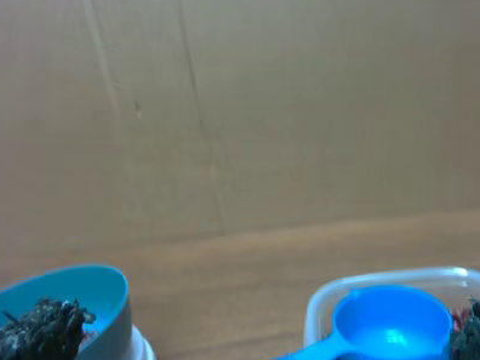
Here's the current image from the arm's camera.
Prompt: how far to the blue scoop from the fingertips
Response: 26.7 centimeters

